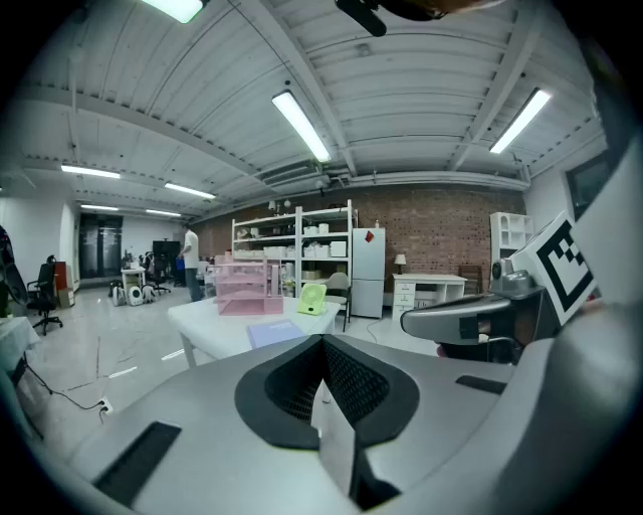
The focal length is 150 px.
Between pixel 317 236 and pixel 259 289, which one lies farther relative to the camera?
pixel 317 236

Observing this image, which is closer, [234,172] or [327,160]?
[327,160]

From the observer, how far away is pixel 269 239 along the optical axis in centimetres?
342.6

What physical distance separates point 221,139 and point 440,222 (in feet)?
13.340

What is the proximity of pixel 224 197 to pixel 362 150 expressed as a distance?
4.171 m

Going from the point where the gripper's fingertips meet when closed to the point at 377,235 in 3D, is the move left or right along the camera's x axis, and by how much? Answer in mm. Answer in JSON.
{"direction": "right", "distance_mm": 904}

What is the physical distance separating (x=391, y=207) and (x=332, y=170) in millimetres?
1367

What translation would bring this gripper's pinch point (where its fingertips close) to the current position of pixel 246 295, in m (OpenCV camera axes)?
(-0.356, 0.116, 0.570)

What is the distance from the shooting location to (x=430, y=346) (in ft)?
4.826

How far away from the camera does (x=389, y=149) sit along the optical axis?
2.142 m

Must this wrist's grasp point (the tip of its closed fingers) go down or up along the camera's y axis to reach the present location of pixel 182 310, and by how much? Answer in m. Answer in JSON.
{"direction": "down", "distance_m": 0.215}

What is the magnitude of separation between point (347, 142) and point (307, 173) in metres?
0.943

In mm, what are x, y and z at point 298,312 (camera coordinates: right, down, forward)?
(-102, 261, 731)

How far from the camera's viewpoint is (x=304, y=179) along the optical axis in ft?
9.325

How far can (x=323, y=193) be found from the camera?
9.402ft

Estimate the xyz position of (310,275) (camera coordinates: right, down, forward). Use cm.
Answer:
(-15.6, 27.8, 275.9)

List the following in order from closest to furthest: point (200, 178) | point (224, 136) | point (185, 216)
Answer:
point (224, 136) < point (200, 178) < point (185, 216)

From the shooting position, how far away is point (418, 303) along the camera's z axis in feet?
8.162

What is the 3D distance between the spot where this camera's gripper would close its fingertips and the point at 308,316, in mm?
623

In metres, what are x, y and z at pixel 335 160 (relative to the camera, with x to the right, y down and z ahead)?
(0.299, -1.913, 2.618)

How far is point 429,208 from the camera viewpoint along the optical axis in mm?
2466

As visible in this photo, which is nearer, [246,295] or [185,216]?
[246,295]

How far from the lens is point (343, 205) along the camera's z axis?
2.508m

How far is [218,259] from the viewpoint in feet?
2.114

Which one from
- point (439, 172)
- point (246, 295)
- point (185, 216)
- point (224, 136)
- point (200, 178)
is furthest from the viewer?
point (185, 216)

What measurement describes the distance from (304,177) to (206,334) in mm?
3023

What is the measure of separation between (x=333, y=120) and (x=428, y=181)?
209.4cm
